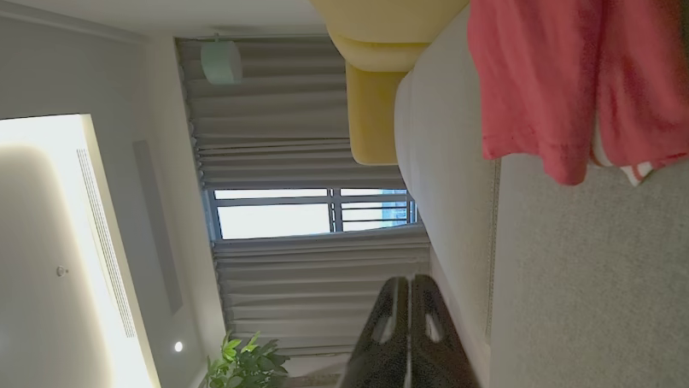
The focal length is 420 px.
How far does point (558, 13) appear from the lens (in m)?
0.171

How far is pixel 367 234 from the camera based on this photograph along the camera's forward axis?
155.84 inches

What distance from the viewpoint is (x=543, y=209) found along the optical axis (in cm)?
25.8

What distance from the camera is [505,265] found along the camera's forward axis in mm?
352

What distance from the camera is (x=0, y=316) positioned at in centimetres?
240.9

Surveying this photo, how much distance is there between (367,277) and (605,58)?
3.978m

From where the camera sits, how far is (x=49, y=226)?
2807mm

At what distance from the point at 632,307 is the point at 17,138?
10.389 ft

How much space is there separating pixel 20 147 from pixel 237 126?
152.0 cm

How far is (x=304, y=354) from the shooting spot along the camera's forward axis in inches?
167.03

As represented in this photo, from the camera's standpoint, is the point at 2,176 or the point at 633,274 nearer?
the point at 633,274

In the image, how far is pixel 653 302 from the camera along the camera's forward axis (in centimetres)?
14.9

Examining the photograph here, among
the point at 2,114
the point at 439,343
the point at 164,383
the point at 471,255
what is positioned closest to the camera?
the point at 439,343

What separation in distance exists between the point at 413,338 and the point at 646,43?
0.451 ft

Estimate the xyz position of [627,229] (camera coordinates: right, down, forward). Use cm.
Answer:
(12.3, 1.4, 16.7)

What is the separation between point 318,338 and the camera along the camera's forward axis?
419.3 cm

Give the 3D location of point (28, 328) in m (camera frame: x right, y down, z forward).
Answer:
(-1.823, 0.783, 2.563)

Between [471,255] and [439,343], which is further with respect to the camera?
[471,255]

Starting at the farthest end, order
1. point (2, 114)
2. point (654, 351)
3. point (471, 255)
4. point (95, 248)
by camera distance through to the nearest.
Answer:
point (95, 248), point (2, 114), point (471, 255), point (654, 351)

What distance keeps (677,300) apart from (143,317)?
12.584 feet

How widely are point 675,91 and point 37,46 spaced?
128.69 inches

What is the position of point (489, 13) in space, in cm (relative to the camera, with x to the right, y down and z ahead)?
(7.5, -9.3, 22.2)

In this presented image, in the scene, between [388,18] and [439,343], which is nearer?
[439,343]
